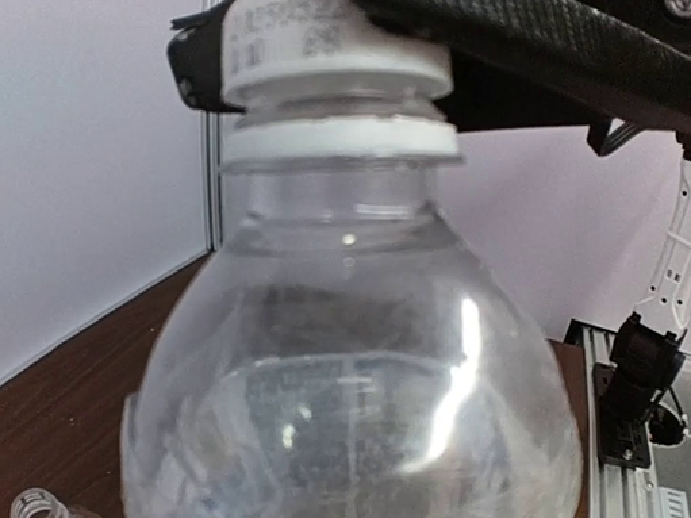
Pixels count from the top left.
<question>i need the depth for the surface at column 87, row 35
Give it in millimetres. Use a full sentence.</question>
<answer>The distance from the camera to the surface at column 87, row 35 is 525mm.</answer>
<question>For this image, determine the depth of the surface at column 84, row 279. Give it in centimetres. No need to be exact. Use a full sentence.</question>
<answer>The surface at column 84, row 279 is at a depth of 62cm.</answer>
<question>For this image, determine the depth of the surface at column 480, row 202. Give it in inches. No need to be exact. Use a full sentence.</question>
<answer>Relative to the camera, the surface at column 480, row 202 sits at a depth of 28in.</answer>
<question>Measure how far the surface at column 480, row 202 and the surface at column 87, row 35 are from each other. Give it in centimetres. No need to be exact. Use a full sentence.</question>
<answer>The 3D distance between the surface at column 480, row 202 and the surface at column 87, row 35 comes to 65cm.</answer>
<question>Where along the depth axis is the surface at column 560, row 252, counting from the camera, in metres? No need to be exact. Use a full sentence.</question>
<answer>The distance from the camera to the surface at column 560, row 252 is 0.68m.</answer>
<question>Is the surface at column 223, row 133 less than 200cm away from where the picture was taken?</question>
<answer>yep</answer>
